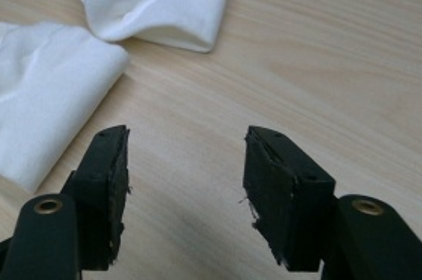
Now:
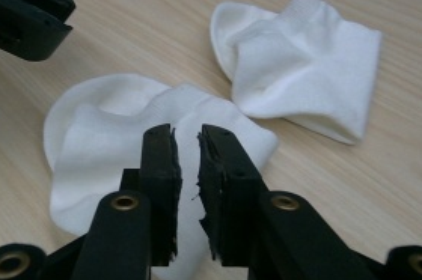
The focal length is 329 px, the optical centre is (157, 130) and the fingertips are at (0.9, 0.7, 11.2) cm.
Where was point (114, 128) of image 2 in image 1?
out of view
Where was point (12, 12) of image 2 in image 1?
out of view
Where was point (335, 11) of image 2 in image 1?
out of view
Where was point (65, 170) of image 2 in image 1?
out of view
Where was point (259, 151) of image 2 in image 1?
[109, 65]
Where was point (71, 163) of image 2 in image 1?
out of view
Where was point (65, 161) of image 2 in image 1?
out of view
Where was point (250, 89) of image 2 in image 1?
[108, 17]
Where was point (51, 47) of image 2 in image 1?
out of view
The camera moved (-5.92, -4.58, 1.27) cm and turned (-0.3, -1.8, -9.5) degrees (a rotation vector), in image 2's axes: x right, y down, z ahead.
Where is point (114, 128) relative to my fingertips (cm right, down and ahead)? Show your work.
In image 1: out of view, so can't triangulate
Estimated depth ≈ 14.0 cm
Right of the camera = (x - centre x) * depth / focal length = (114 - 157) * 14.0 / 329 = -1.8 cm
Down from the camera = (y - centre y) * depth / focal length = (128 - 130) * 14.0 / 329 = -0.1 cm
Offset = (right, down, depth) - fingertips = (-1.8, -0.1, 14.0) - (0.9, 0.7, 11.2) = (-2.7, -0.8, 2.8) cm
Is that point where the fingertips would close? no
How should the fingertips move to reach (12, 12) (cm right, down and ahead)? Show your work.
In image 1: out of view, so can't triangulate
Estimated depth ≈ 12.4 cm
Right of the camera = (x - centre x) * depth / focal length = (12 - 157) * 12.4 / 329 = -5.5 cm
Down from the camera = (y - centre y) * depth / focal length = (12 - 130) * 12.4 / 329 = -4.4 cm
Offset = (right, down, depth) - fingertips = (-5.5, -4.4, 12.4) - (0.9, 0.7, 11.2) = (-6.4, -5.1, 1.2) cm
Is that point where the fingertips would close? no
